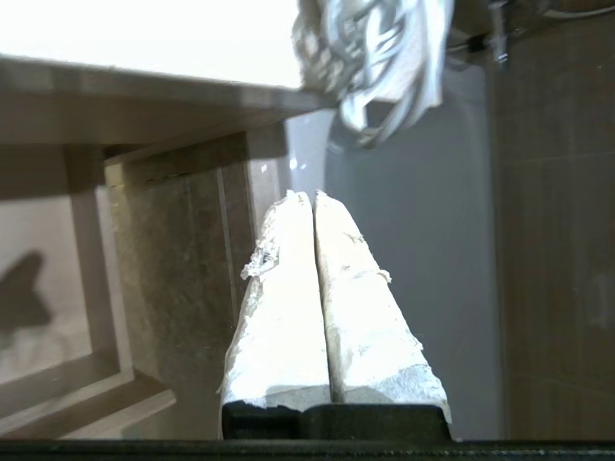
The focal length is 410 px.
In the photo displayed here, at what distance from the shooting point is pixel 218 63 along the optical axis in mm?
181

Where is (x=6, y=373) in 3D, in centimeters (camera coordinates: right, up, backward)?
(-45.9, -21.8, -58.6)

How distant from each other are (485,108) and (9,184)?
1039 mm

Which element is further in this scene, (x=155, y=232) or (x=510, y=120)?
(x=510, y=120)

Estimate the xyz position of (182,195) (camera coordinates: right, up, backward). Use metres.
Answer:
(-0.198, 0.055, -0.636)

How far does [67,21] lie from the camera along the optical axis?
0.446 feet

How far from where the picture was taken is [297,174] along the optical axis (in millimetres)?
544

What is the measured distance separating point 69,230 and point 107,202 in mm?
115

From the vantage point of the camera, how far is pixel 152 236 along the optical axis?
722mm

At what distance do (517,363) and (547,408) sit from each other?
132 mm

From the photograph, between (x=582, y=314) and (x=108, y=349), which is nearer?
(x=108, y=349)

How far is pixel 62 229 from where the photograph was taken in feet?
2.13

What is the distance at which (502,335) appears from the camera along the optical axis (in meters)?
1.16

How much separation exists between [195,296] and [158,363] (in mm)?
227

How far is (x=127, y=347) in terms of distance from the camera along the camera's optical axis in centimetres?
61.2

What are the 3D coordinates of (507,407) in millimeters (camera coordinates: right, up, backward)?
(545, -487, -1167)

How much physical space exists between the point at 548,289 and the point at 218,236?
0.89m

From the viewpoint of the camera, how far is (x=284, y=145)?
1.735 ft

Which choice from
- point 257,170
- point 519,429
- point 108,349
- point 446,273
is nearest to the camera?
point 257,170

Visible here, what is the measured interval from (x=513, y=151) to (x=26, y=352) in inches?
44.27

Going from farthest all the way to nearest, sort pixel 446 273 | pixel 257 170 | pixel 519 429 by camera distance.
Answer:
pixel 519 429, pixel 446 273, pixel 257 170

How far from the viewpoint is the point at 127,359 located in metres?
0.61

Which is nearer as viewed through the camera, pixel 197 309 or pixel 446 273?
pixel 197 309
